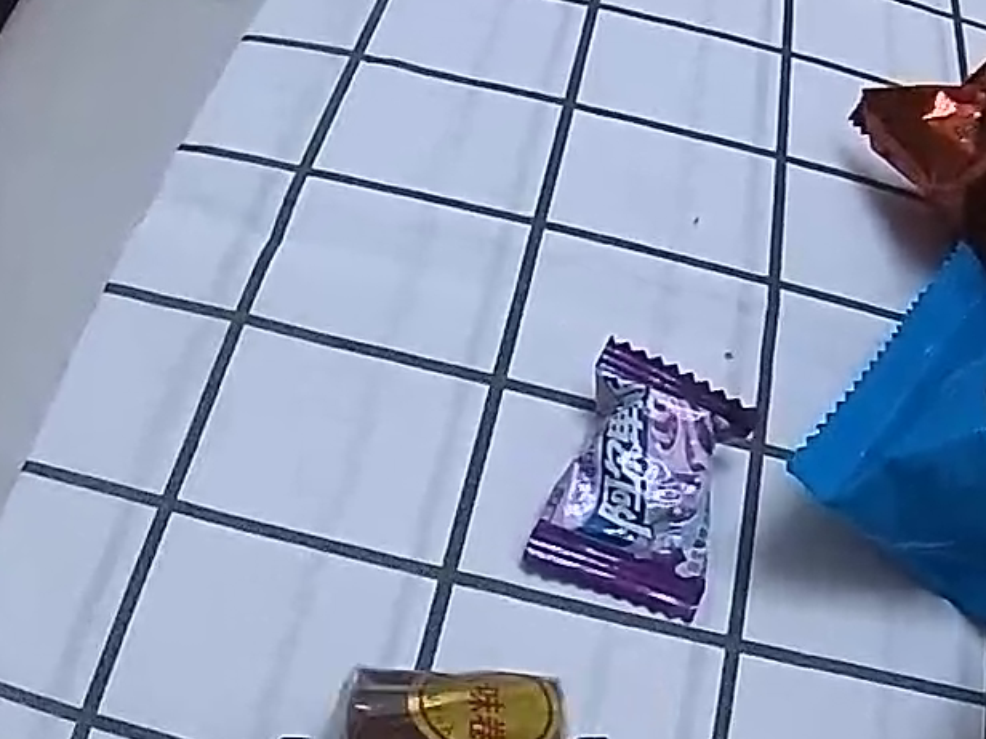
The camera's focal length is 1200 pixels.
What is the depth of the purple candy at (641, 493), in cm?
20.6
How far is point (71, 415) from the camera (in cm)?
20.2
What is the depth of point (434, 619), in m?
0.188
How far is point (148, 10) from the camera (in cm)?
25.8
